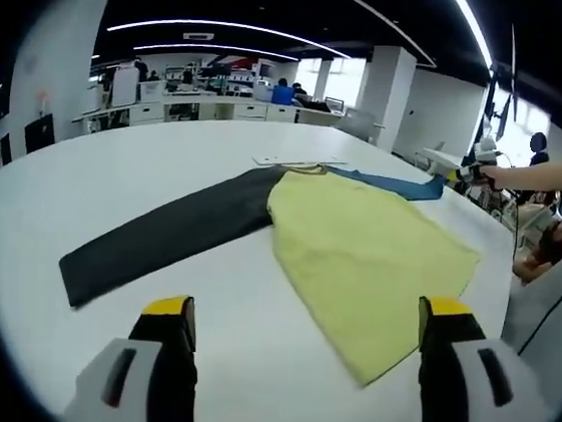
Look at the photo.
Operator: How far away does point x=374, y=263 sit from the point where this was shot?
Robot: 25.2 cm
Operator: Checking: how far is the white table located at x=164, y=150 from my camera right now?
Robot: 51.7 cm
Operator: Check whether the distance from the camera to point x=239, y=351 is below 7 cm. (yes/no)
Robot: No
Operator: closer to camera: point x=408, y=122 or point x=274, y=61?
Robot: Point x=408, y=122
Operator: i need the depth for point x=207, y=135
Robot: 66.8 cm
Operator: Find the distance between point x=361, y=304 and the camera.
Robot: 19.7 cm
Operator: Measure the straight-line distance from the white table located at x=164, y=150 to point x=408, y=122.
Robot: 539.4 cm
Operator: What depth would a depth sensor at the camera report for point x=180, y=134?
Robot: 66.3 cm
